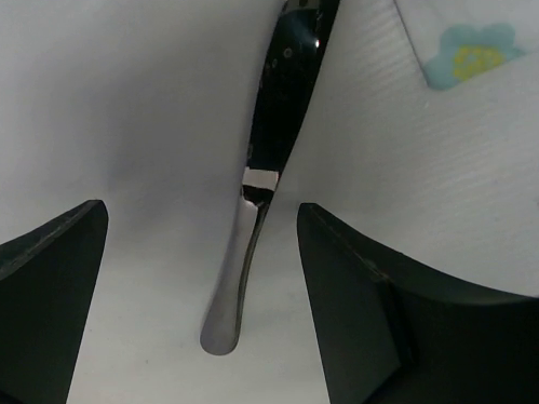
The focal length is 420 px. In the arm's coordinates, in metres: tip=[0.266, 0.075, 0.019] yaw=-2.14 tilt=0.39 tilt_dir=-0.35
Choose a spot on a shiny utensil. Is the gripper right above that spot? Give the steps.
Shiny utensil: at (275, 112)
Spot straight below the gripper: (203, 202)
Offset right in the image: about 0.024 m
Offset up in the image: about 0.039 m
Image right, in the arm's axes = (cos(yaw), sin(yaw)) = (cos(-2.14), sin(-2.14)) = (-0.539, -0.842)
Image up, in the arm's axes = (-sin(yaw), cos(yaw)) = (0.842, -0.539)
Move = offset right * image right + offset up * image up = 0.024 * (-0.539, -0.842) + 0.039 * (0.842, -0.539) = (0.020, -0.041) m
New position = tip + move = (0.266, 0.075) + (0.020, -0.041) = (0.286, 0.034) m
Distance to move = sqrt(0.020^2 + (-0.041)^2) = 0.046 m
Lined up (within 0.02 m)? 0.046 >= 0.02, so no
